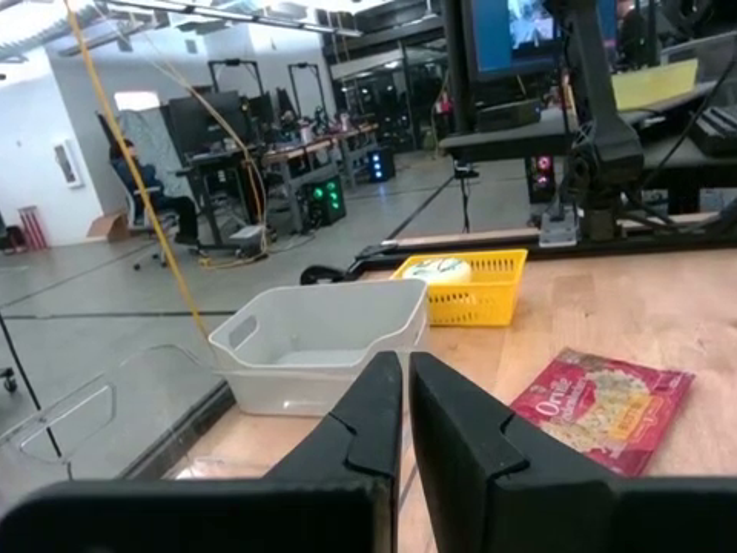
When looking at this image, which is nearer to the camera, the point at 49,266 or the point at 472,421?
the point at 472,421

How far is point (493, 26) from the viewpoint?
41.40 inches

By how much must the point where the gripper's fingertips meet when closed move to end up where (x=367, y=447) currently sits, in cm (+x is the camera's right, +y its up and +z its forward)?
(-0.7, -0.2, -4.5)

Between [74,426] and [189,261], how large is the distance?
4.347m

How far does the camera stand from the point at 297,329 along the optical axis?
1.847 ft

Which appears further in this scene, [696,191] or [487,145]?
[487,145]

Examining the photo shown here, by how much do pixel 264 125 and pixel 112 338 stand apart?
244.8cm

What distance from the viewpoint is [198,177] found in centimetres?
426.3

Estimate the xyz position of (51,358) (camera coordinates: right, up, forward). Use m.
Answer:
(-1.907, -0.494, 2.903)

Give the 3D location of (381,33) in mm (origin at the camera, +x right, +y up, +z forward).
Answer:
(133, 2603, 5334)

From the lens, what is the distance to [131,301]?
3.641 m

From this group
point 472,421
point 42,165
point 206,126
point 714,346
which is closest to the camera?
point 472,421

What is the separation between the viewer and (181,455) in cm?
42.3

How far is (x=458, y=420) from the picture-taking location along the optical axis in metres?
0.074

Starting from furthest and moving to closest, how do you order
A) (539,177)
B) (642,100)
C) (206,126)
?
1. (206,126)
2. (539,177)
3. (642,100)

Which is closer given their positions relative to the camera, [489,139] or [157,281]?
[489,139]

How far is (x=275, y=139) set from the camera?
15.205 feet

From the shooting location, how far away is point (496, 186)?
4.567m

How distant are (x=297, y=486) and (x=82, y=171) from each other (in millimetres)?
6383

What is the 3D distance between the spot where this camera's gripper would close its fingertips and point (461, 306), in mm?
431

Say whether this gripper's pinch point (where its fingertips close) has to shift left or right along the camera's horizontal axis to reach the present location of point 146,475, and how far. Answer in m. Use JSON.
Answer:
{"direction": "left", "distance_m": 0.186}

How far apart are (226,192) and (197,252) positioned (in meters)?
0.633

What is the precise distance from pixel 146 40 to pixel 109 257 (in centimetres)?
226.7

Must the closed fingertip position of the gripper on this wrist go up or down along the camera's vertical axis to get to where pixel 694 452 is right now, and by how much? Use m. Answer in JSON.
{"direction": "down", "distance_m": 0.095}

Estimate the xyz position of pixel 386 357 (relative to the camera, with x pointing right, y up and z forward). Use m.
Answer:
(0.003, -0.017, 0.102)

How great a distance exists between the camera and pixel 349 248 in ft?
12.763

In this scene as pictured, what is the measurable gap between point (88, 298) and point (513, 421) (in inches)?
177.07
